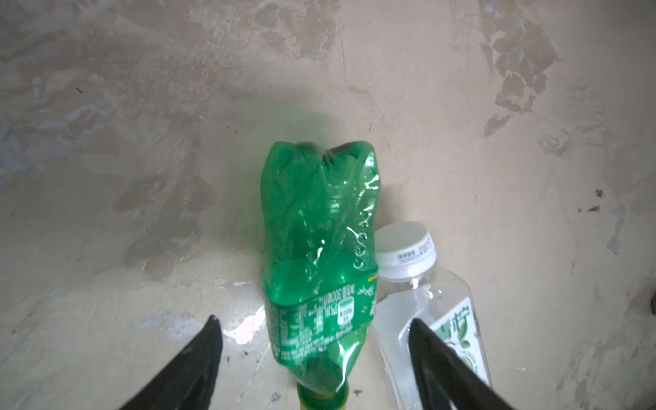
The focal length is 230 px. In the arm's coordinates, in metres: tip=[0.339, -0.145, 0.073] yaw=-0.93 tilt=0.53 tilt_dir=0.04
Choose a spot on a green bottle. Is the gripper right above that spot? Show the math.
Green bottle: at (324, 325)
Where the gripper would land: (307, 319)
Gap right in the image ≈ 0.009 m
Gap up in the image ≈ -0.006 m
Image right, in the arm's axes = (cos(yaw), sin(yaw)) = (cos(-0.93), sin(-0.93)) = (0.598, -0.802)
Image up, in the arm's axes = (-sin(yaw), cos(yaw)) = (0.802, 0.598)
Move = gap right × image right + gap up × image up = 0.009 × (0.598, -0.802) + (-0.006) × (0.802, 0.598) = (0.001, -0.011) m
Target = tip + move = (0.339, -0.145) + (0.001, -0.011) = (0.340, -0.156) m
Distance to move = √(0.001² + (-0.011)²) = 0.011 m
Lined up (within 0.02 m)? 0.011 < 0.02, so yes
